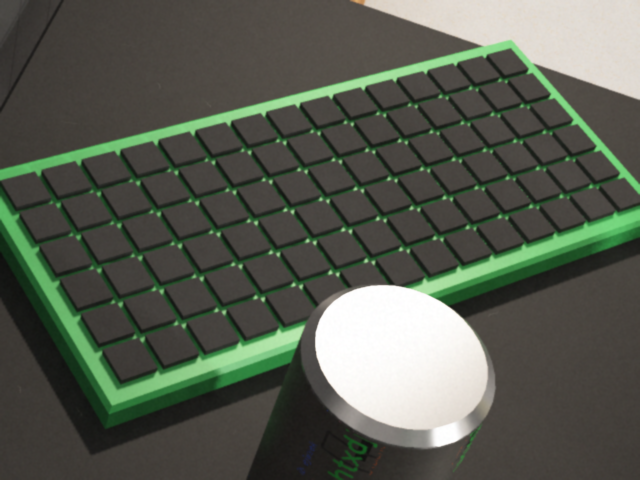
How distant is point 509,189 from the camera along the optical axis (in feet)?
2.399

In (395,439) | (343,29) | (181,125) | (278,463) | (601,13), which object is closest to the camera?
(395,439)

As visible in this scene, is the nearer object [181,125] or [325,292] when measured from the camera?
[325,292]

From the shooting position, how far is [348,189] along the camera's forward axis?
708mm

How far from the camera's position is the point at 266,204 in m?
0.687

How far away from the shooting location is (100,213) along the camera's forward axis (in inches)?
25.97

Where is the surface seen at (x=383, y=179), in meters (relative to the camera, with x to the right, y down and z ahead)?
(0.029, -0.028, 0.719)

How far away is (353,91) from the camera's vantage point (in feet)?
2.461

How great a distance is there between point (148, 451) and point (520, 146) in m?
0.252

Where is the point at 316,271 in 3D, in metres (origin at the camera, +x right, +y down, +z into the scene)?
(-0.001, 0.013, 0.668)

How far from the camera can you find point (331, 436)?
1.635 ft

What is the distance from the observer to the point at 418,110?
757 mm

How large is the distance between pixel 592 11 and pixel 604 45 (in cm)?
6.6

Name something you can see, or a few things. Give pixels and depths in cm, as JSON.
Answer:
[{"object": "keyboard", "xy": [302, 219], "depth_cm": 68.7}]

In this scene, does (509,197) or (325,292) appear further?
(509,197)

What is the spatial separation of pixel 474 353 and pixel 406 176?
0.213 metres

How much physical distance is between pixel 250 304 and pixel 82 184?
0.091 m

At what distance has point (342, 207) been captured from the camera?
0.697 m
